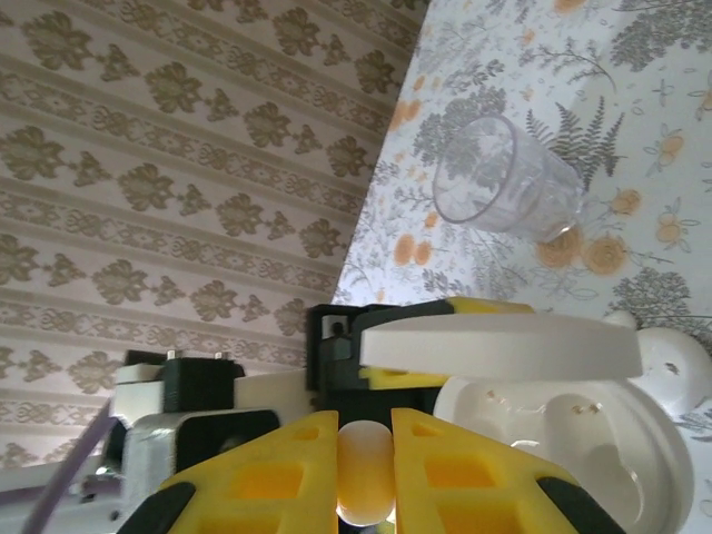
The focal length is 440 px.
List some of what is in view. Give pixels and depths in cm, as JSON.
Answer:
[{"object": "white earbud", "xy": [366, 475], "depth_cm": 8.2}]

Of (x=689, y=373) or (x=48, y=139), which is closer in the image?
(x=689, y=373)

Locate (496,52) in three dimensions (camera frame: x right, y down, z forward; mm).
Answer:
(149, -232, 467)

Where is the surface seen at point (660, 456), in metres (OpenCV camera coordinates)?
(0.055, 0.035, 0.078)

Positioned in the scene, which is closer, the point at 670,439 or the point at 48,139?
the point at 670,439

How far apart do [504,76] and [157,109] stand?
0.449 metres

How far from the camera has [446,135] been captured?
0.512 meters

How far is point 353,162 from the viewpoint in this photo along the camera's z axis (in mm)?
722

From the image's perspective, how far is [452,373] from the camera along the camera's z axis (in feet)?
0.247

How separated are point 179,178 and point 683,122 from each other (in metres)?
0.579

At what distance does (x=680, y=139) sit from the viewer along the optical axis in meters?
0.281

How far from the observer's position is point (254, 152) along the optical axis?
0.653 metres

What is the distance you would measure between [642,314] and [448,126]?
316 mm

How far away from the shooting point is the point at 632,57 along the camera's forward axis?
0.324 meters

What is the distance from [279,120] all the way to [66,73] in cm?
27.5

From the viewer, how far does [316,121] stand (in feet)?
2.236

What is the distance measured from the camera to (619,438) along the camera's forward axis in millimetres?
84

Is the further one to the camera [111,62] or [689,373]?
[111,62]
